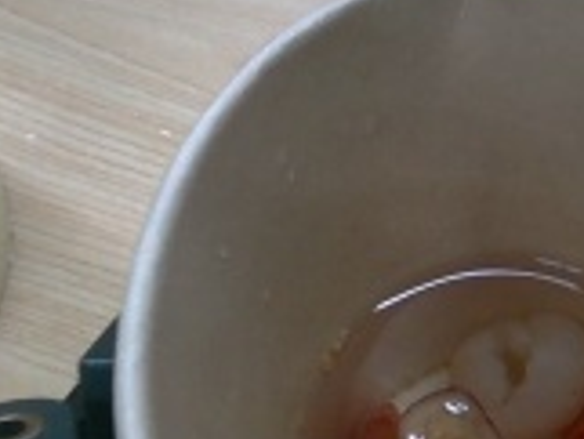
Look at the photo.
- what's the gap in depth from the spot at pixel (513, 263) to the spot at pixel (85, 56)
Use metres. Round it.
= 0.09
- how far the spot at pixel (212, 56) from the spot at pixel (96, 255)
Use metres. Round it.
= 0.07
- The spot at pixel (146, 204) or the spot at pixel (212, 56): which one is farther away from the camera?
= spot at pixel (212, 56)
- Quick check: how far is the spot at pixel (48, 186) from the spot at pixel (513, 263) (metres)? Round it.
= 0.11
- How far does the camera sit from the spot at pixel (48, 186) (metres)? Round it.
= 0.19
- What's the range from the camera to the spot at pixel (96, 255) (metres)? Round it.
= 0.18
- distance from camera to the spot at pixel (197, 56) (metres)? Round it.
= 0.22
